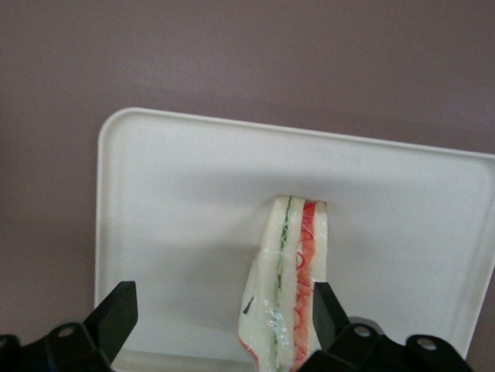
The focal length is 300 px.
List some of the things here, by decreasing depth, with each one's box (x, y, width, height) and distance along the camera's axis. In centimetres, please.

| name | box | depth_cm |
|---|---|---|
| white tray | [96, 108, 399, 263] | 28.0 |
| wrapped sandwich | [238, 196, 89, 176] | 23.1 |

